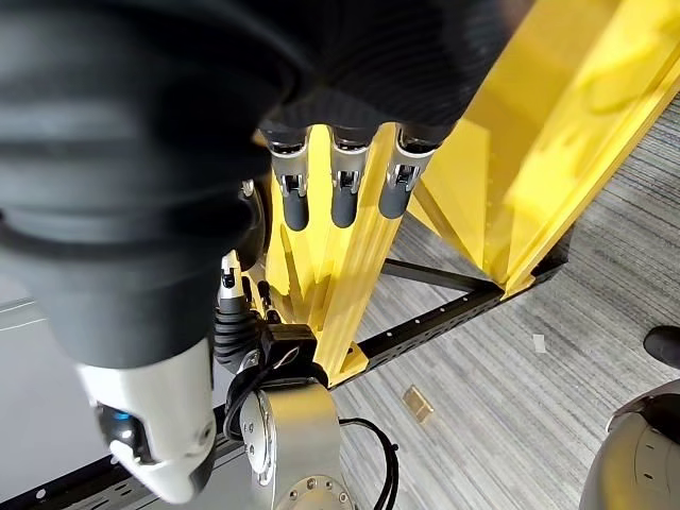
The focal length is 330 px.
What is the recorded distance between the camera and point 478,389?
86.6 centimetres

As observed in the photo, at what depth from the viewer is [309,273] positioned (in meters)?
0.279

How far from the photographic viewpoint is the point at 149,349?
0.063m

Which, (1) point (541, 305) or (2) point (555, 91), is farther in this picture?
(1) point (541, 305)

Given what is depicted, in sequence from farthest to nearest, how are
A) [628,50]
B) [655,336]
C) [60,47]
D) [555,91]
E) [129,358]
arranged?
[655,336] → [555,91] → [628,50] → [129,358] → [60,47]

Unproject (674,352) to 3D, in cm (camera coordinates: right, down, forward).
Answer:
(57.3, 13.3, 54.1)

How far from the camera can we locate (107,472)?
305 millimetres

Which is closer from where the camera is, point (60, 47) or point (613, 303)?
point (60, 47)

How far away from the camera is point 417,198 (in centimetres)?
65.4

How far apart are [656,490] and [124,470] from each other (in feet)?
1.404

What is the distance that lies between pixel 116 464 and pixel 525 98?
65.6 cm

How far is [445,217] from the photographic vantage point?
2.047 ft

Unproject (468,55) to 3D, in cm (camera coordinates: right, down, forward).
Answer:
(3.0, -4.5, 7.1)

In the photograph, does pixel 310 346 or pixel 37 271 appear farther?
pixel 310 346

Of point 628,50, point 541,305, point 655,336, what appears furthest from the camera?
point 541,305

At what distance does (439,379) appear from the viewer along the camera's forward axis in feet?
3.156

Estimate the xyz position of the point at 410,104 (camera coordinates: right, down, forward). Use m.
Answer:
(0.021, -0.040, 0.081)

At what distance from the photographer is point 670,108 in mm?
482

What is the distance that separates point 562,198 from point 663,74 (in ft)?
0.543

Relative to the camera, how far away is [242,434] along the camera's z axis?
238 mm

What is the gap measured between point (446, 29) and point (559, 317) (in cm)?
78.6

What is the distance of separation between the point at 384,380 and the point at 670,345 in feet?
2.472

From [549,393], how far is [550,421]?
6.7 centimetres
